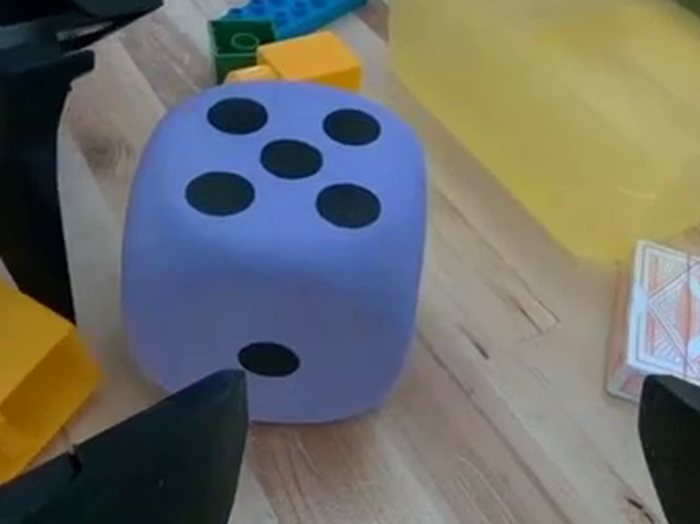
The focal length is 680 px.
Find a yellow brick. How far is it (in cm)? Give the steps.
Position in the image: (311, 56)
Endpoints: (260, 47), (358, 64)
Size in the image = sqrt((358 - 260)**2 + (64 - 47)**2) = 99 px
Actual size ~ 4.5 cm
Distance = focal length * actual size / size in the image = 680 * 4.5 / 99 = 30.9 cm
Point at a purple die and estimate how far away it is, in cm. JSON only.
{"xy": [274, 218], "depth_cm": 16.7}
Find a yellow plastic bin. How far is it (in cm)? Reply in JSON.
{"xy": [657, 56], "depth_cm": 40.8}
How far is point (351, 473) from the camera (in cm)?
21.1
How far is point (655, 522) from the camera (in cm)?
21.4
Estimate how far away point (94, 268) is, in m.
0.25
